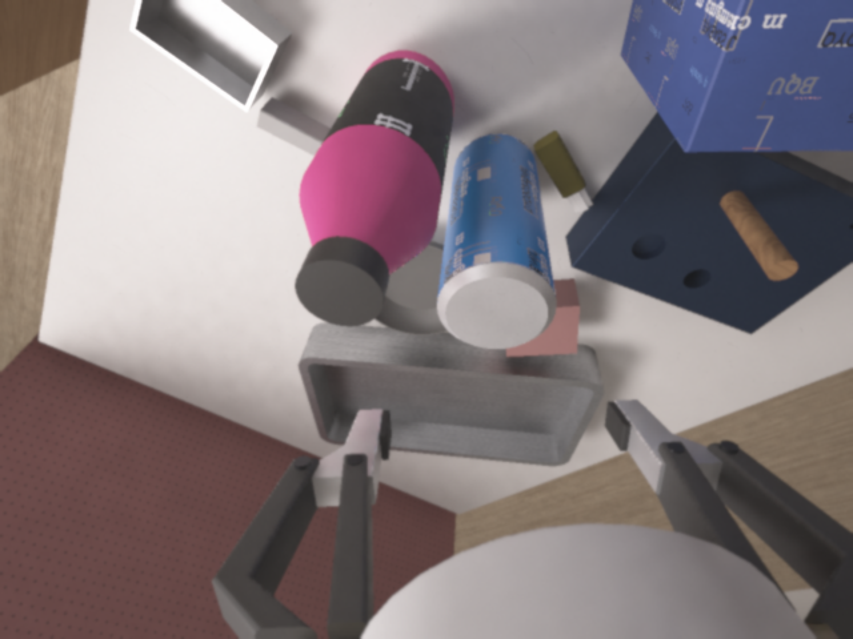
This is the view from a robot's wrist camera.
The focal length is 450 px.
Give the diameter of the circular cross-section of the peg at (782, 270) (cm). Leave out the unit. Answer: 1.2
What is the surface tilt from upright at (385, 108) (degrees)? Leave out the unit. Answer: 0
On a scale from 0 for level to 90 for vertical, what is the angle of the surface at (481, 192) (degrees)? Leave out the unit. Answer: 90
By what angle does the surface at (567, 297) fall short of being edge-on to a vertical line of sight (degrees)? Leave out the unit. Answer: 0
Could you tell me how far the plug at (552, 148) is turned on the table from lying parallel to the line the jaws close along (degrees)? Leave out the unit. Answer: 55
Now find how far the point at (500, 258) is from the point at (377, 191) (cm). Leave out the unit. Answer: 5.8
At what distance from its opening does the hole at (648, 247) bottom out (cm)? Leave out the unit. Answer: 0.7
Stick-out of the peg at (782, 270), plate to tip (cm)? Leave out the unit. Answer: 6.2
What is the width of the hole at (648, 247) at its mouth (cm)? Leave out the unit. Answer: 2.0
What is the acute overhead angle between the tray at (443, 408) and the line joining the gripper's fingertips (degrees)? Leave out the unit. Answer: 3
